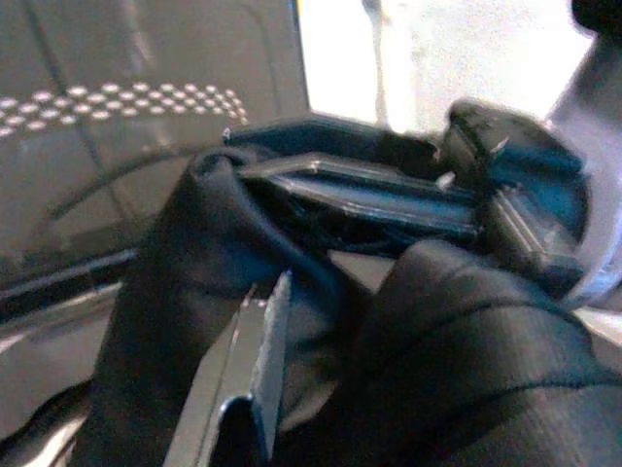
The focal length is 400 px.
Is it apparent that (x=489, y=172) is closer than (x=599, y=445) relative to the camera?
No

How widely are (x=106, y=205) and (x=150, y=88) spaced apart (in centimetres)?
10.6

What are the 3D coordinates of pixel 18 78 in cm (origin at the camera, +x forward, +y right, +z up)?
(27.2, -20.6, 10.8)

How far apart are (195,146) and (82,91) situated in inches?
3.89

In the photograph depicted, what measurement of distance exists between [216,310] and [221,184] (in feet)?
0.113

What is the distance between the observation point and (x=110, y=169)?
0.327 meters

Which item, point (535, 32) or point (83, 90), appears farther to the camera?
point (535, 32)

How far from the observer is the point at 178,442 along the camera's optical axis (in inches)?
2.58

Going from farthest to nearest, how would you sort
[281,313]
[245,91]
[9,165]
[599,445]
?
[245,91] → [9,165] → [281,313] → [599,445]

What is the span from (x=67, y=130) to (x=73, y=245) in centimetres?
9.4

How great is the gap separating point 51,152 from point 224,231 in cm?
26.2

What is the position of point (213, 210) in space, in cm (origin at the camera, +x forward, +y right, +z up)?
(11.1, -2.9, 0.7)

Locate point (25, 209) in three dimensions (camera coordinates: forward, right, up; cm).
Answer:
(29.8, -22.0, 1.8)

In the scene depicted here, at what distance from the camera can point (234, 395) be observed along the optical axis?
0.068 meters

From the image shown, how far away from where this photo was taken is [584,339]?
0.259 ft

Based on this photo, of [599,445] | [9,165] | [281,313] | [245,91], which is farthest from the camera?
[245,91]

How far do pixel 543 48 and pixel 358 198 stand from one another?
0.517m

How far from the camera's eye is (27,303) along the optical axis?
31.1 centimetres

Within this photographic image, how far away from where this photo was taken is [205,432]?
6.5cm

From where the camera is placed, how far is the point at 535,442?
0.205 feet

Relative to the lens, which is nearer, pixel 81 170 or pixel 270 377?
pixel 270 377

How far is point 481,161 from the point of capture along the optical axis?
115 millimetres

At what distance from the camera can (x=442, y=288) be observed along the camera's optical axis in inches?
3.16
